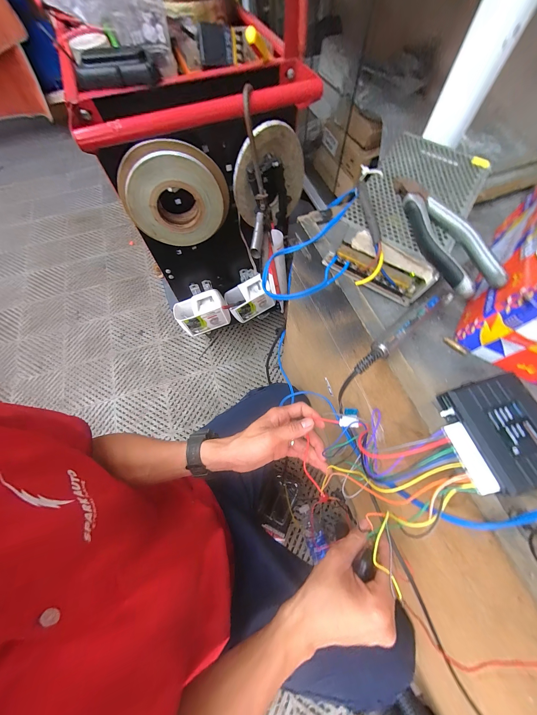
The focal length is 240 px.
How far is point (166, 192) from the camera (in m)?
0.424
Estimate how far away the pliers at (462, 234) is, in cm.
23.6
